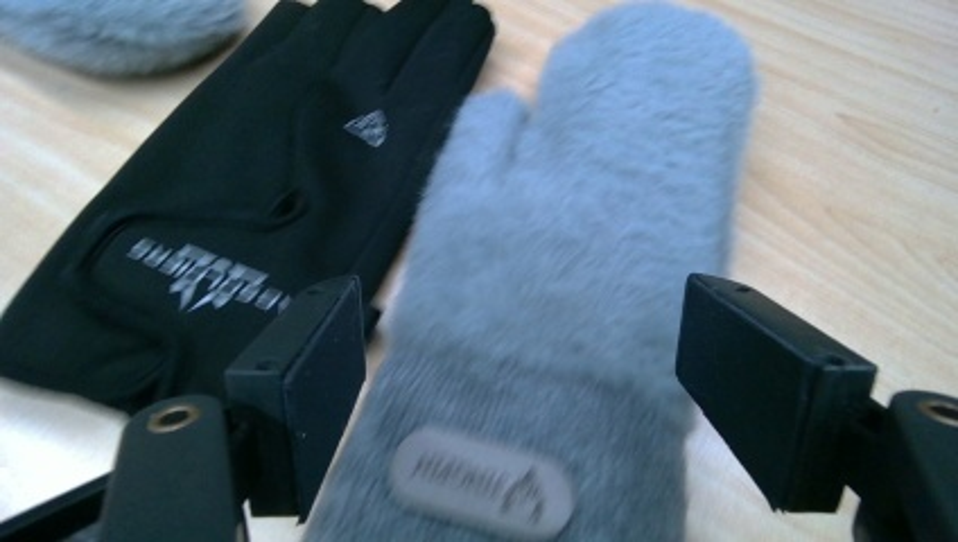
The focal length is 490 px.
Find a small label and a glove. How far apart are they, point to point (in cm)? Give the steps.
Small label: at (493, 488), depth: about 10.1 cm
Glove: at (516, 436), depth: about 11.1 cm
Difference across the image: about 0.9 cm
Depth difference = 11.1 - 10.1 = 1.0 cm
Total distance = sqrt(difference across the image^2 + depth difference^2) = sqrt(0.9^2 + 1.0^2) = 1.3 cm
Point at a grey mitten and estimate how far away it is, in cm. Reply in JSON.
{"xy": [100, 37], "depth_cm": 17.4}
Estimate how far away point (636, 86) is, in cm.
18.4
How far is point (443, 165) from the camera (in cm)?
17.2
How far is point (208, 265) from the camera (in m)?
0.141
